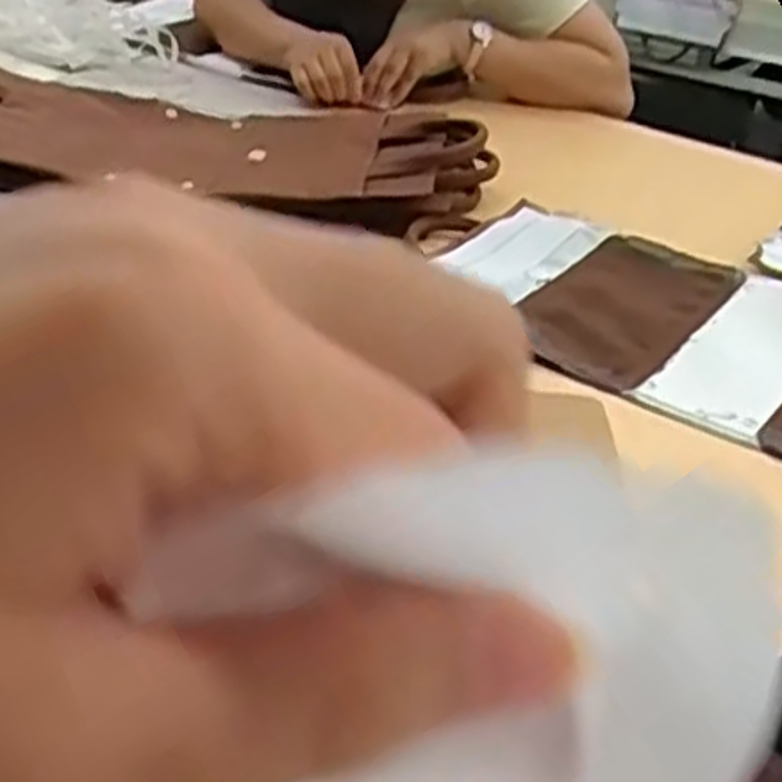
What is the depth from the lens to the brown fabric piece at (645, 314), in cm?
87.0
